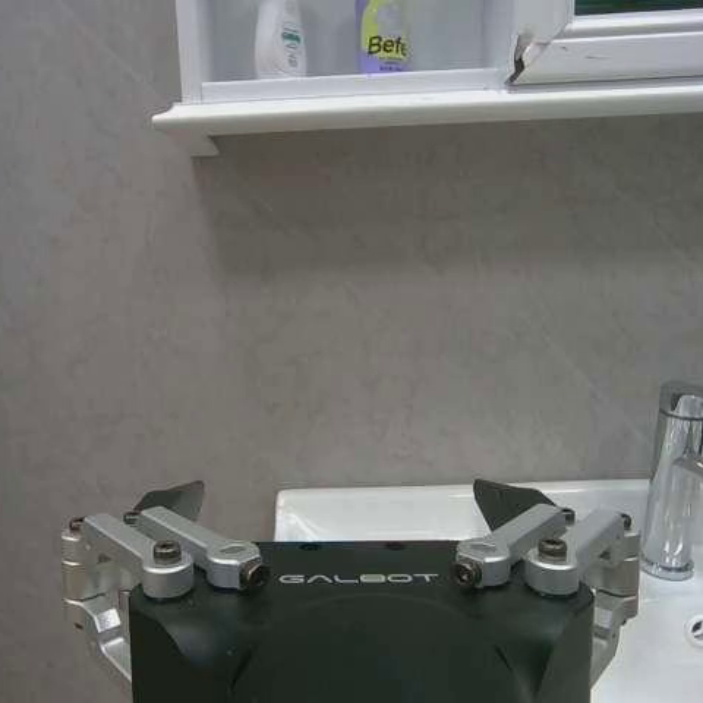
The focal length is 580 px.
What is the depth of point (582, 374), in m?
0.62
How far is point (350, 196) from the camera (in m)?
0.59
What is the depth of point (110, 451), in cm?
65.4
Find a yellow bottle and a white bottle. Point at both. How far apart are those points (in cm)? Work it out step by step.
Yellow bottle: at (384, 35), depth ≈ 49.6 cm
White bottle: at (280, 35), depth ≈ 49.3 cm
Offset in the image plane ≈ 9.0 cm
Depth offset = 49.6 - 49.3 = 0.3 cm
Distance = √(offset in the image plane² + depth offset²) = √(9.0² + 0.3²) = 9.0 cm
